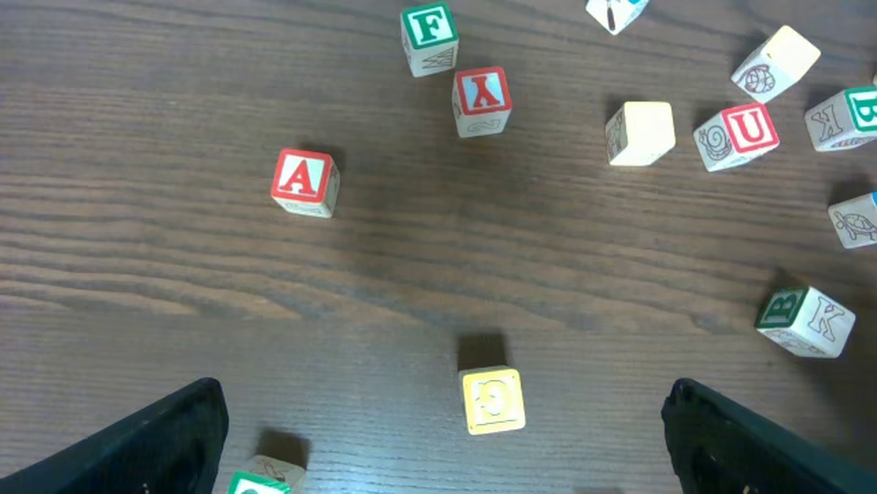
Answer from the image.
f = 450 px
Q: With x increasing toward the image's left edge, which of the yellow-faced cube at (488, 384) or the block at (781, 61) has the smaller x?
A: the block
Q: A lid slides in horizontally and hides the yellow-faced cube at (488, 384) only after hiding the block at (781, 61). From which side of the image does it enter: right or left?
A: right
